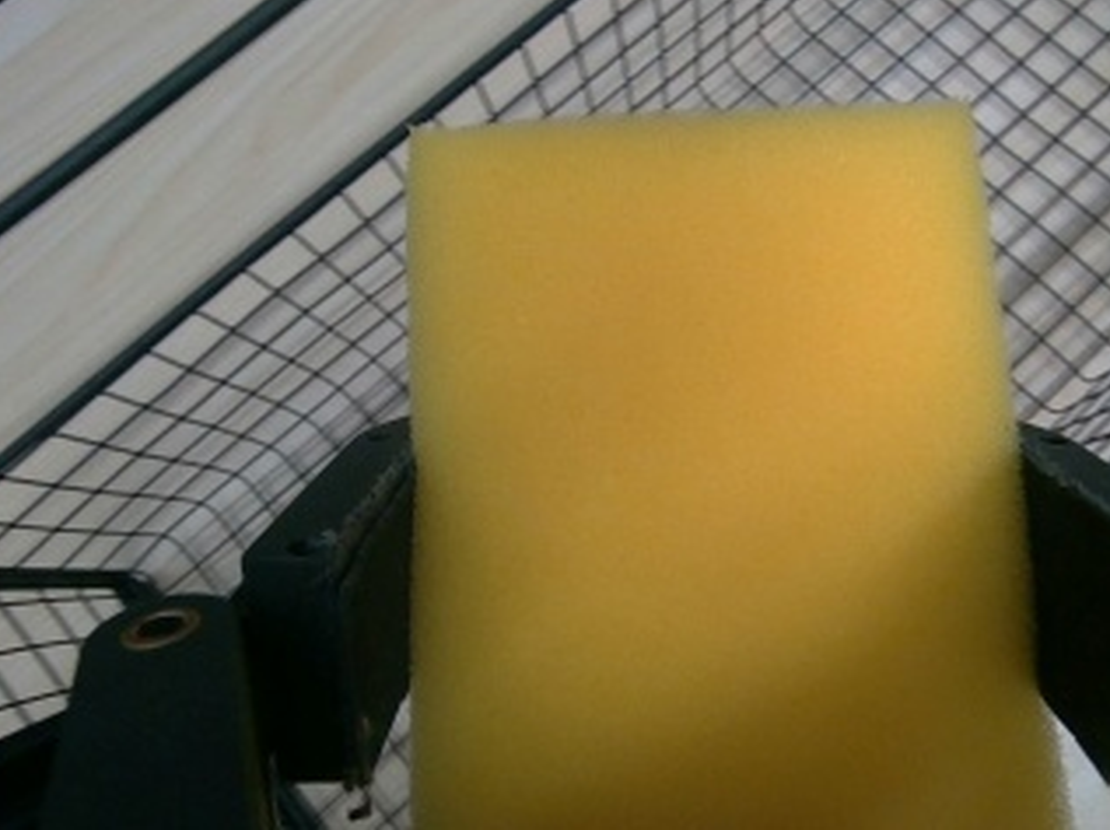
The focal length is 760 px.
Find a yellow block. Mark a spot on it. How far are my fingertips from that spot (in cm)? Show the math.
Where the fingertips would meet: pixel (702, 460), depth ≈ 11.4 cm
Yellow block: pixel (723, 576), depth ≈ 7.9 cm
Ahead = object depth − fingertip depth = 7.9 − 11.4 = -3.5 cm
Right of the fingertips ≈ -0.1 cm
Down from the fingertips ≈ 1.0 cm
Total distance = √(ahead² + right² + down²) = √((-3.5)² + (-0.1)² + 1.0²) = 3.6 cm
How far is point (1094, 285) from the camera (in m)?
0.22
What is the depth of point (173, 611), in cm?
6.5
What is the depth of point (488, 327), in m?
0.08
